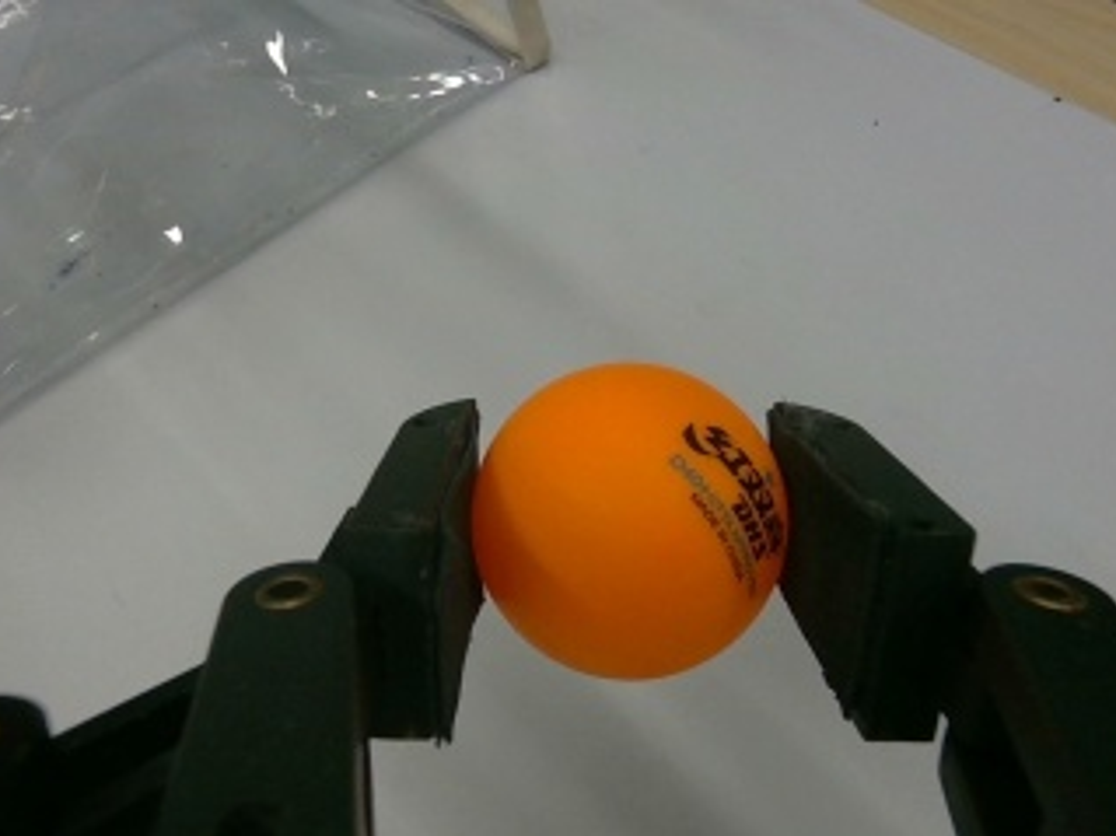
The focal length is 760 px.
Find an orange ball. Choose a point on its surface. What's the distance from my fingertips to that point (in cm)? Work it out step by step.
Where the fingertips would meet: at (622, 463), depth ≈ 11.2 cm
Orange ball: at (627, 505), depth ≈ 7.1 cm
Forward = object depth - fingertip depth = 7.1 - 11.2 = -4.1 cm
Right of the fingertips ≈ -0.3 cm
Down from the fingertips ≈ 0.2 cm
Total distance = √(forward² + right² + down²) = √((-4.1)² + (-0.3)² + 0.2²) = 4.1 cm
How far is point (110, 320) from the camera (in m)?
0.211
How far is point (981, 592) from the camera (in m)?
0.067
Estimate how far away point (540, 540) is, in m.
0.075
